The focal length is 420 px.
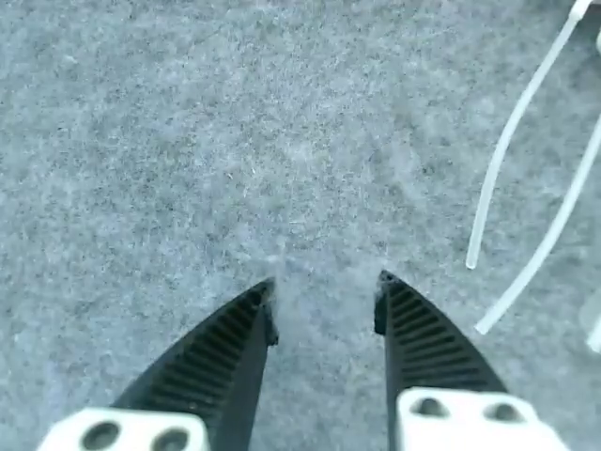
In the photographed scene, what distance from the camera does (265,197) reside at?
15.8 cm

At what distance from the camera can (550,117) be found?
142mm

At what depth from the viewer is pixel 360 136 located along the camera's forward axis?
155mm

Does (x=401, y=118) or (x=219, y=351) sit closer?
(x=219, y=351)

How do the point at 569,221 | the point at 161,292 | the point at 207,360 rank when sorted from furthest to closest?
1. the point at 161,292
2. the point at 569,221
3. the point at 207,360

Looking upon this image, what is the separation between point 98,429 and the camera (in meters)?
0.071

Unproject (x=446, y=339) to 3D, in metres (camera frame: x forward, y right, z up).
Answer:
(0.102, 0.035, -0.027)

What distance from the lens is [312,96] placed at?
0.530 feet

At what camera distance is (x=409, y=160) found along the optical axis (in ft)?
0.490

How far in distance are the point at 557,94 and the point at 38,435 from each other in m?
0.222

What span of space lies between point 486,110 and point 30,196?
184mm

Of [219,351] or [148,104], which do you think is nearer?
[219,351]

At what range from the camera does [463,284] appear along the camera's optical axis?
0.138 metres

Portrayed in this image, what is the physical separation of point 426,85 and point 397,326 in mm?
90

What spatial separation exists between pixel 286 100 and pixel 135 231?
0.256ft

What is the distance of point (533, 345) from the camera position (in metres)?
0.131

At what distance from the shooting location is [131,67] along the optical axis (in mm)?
182

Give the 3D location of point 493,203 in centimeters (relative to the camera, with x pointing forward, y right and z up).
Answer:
(14.1, 6.4, 0.7)

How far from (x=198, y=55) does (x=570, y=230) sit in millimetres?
151

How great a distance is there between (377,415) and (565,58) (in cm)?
13.5

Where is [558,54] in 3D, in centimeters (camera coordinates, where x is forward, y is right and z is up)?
(14.5, 8.8, 5.8)

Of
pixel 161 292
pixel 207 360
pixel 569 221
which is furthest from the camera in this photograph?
pixel 161 292

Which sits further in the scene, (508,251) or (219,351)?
(508,251)
